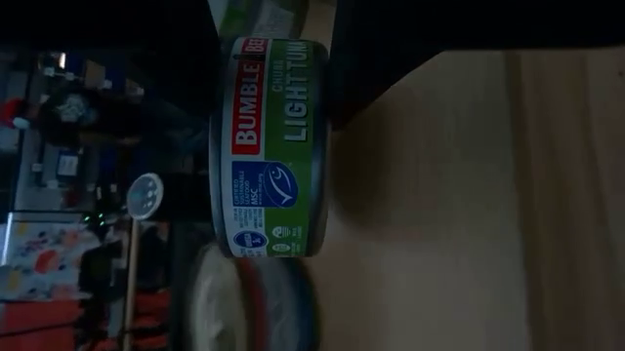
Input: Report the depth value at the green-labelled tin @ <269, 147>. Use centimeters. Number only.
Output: 8.5
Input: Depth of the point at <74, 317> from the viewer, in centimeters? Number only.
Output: 229.4
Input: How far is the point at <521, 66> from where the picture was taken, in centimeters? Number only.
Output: 22.3
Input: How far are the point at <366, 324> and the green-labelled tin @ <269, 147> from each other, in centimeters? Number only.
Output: 29.4
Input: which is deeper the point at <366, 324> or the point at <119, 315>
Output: point at <119, 315>
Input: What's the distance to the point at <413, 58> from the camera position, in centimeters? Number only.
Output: 6.1
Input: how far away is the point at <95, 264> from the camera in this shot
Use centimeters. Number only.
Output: 245.5
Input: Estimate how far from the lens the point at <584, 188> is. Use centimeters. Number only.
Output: 18.9
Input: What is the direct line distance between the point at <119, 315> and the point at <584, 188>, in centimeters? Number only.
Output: 269.0
